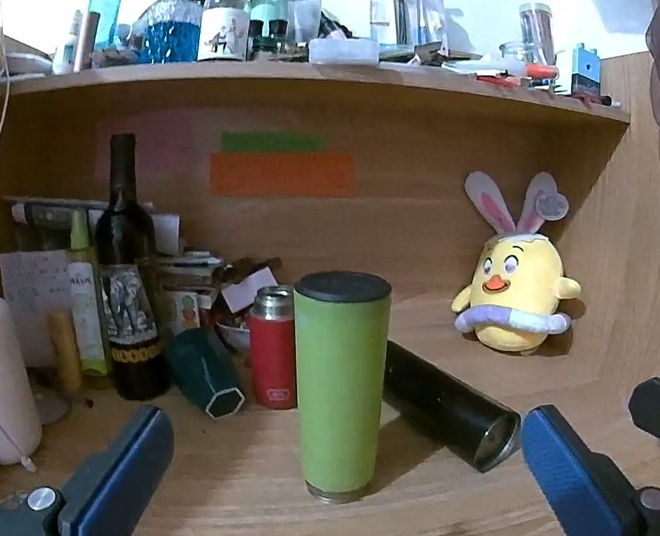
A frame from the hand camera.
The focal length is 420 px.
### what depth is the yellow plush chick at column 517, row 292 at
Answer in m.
Approx. 0.543 metres.

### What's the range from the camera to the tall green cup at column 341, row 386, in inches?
Approx. 10.9 inches.

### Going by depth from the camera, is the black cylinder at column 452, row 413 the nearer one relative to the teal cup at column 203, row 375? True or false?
True.

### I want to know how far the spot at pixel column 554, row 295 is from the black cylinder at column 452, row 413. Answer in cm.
Approx. 29.0 centimetres.

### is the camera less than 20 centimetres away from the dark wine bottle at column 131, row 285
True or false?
False.

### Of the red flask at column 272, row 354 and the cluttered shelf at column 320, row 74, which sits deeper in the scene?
The red flask.

